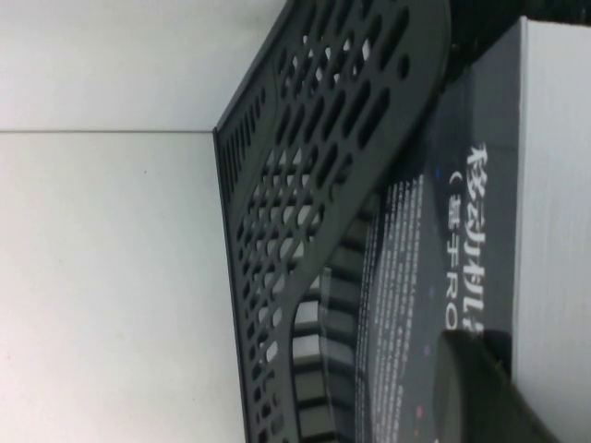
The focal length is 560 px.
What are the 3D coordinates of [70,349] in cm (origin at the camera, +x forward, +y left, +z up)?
(38.9, 15.3, -8.4)

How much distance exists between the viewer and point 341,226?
25.5cm

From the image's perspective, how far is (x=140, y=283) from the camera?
1.360 ft

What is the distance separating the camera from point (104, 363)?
1.294ft

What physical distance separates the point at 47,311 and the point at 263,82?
216 millimetres

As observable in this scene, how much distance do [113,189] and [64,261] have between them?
6.4 centimetres

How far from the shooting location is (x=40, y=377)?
37.9cm

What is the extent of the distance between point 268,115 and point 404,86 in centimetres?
16.0

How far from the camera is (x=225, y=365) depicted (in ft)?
1.385

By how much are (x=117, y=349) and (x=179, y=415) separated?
65 mm

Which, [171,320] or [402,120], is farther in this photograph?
[171,320]

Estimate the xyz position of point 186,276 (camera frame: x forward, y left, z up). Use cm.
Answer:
(42.7, 8.1, -3.7)

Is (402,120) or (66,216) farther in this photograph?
(66,216)

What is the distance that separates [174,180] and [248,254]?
9.6 cm

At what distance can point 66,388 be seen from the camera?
1.256ft

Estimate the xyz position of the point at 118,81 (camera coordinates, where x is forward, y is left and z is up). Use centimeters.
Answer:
(36.4, 11.2, 9.6)

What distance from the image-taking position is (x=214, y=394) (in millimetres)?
415

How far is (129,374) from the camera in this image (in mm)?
398

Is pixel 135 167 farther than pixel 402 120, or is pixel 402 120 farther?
pixel 135 167

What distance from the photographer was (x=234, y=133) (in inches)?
16.50

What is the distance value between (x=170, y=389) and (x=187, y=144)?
0.625ft
